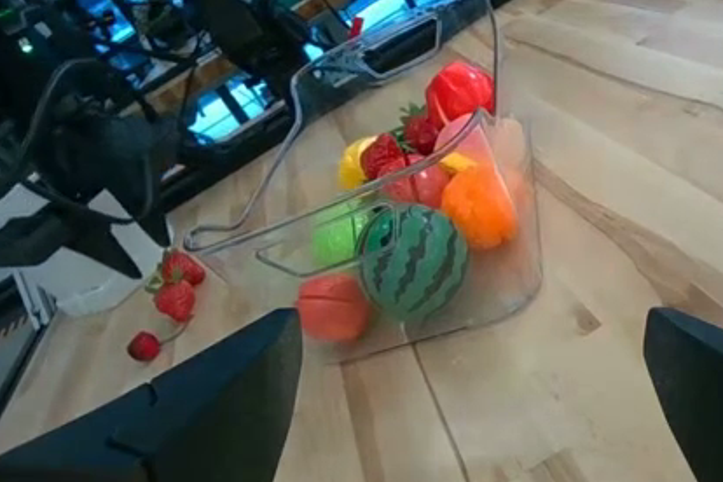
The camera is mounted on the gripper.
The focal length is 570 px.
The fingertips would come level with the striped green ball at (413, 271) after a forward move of 17 cm.
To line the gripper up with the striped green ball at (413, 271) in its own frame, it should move 2 cm to the left and 6 cm down.
